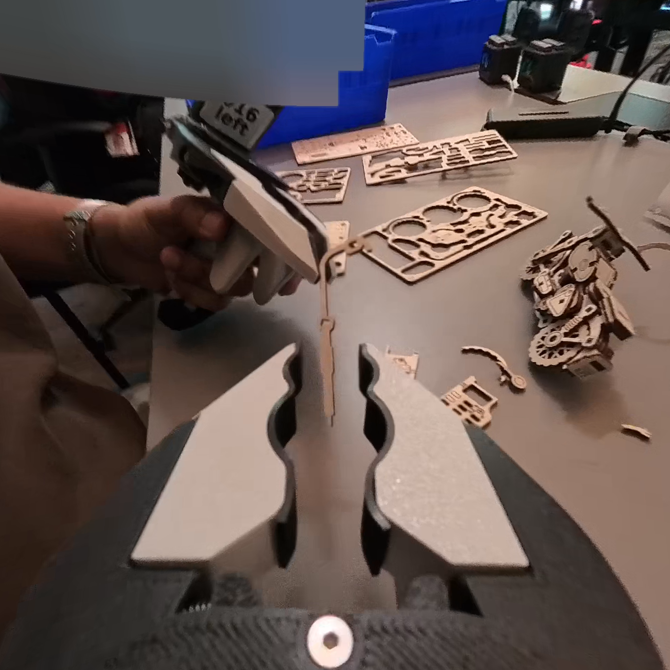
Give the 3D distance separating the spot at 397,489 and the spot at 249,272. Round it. Around 22 cm.
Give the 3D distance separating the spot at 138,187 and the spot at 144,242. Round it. Around 101 cm.
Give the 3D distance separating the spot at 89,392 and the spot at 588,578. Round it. Around 32 cm.
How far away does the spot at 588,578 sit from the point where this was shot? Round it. Around 6 cm.
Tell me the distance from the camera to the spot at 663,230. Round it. Around 33 cm.
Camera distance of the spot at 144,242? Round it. Around 26 cm.
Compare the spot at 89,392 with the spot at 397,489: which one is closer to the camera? The spot at 397,489.
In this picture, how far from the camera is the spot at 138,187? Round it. Around 111 cm.
